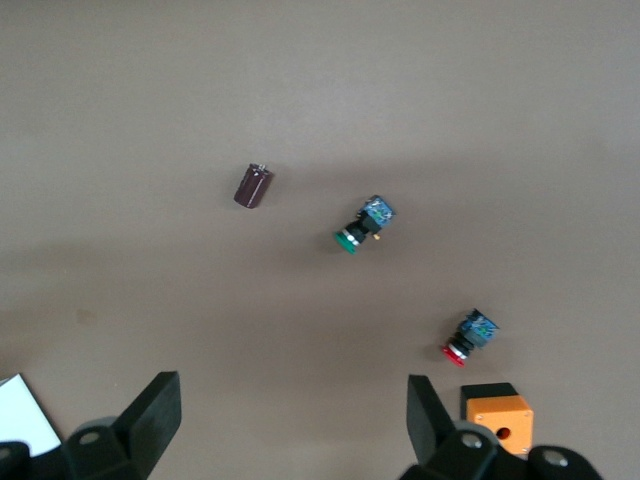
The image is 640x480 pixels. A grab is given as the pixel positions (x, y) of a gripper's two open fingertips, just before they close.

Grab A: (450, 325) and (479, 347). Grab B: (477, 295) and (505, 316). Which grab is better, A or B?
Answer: A

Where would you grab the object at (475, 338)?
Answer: [[443, 356], [497, 323]]

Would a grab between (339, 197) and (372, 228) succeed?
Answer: No

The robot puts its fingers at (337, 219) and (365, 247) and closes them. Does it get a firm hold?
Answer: Yes

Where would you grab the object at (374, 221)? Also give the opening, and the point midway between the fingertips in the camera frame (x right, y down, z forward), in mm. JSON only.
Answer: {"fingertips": [[349, 209], [382, 240]], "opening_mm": 62, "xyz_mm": [58, -22, 513]}

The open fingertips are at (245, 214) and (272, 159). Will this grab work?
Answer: Yes

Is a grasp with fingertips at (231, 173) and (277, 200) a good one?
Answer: Yes

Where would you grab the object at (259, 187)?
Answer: [[236, 176], [273, 195]]

